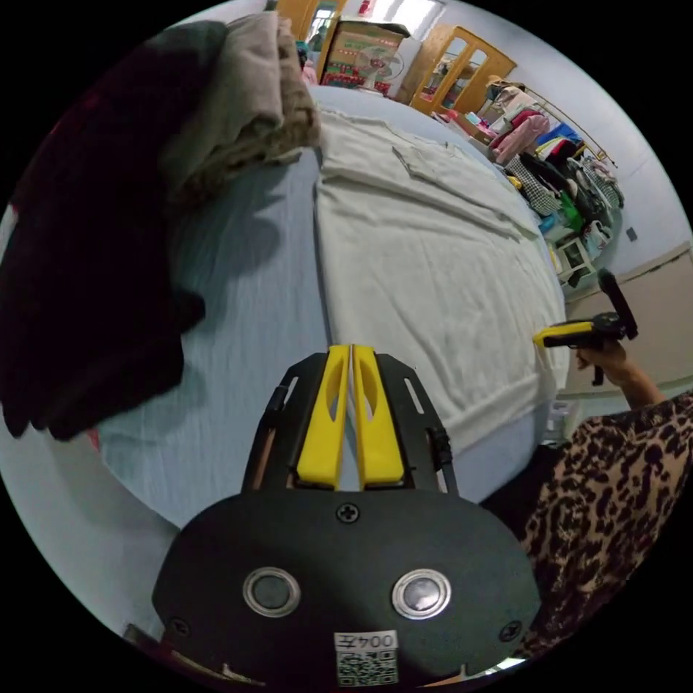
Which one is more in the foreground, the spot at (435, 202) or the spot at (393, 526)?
The spot at (393, 526).
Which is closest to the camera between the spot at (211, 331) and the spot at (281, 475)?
The spot at (281, 475).
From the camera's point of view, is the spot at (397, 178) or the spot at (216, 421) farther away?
The spot at (397, 178).
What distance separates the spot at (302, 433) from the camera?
Roughly 71 mm.
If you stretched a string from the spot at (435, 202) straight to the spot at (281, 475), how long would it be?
Roughly 384 mm.
